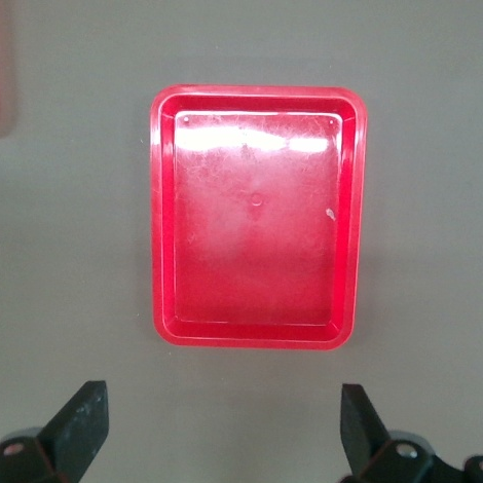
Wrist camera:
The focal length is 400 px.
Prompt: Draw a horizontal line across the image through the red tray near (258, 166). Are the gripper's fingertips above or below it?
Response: below

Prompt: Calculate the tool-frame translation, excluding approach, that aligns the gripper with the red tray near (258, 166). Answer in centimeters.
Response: right by 2 cm and up by 12 cm

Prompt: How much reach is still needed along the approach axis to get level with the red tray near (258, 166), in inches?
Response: 15 in

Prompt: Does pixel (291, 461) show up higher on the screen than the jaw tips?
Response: no

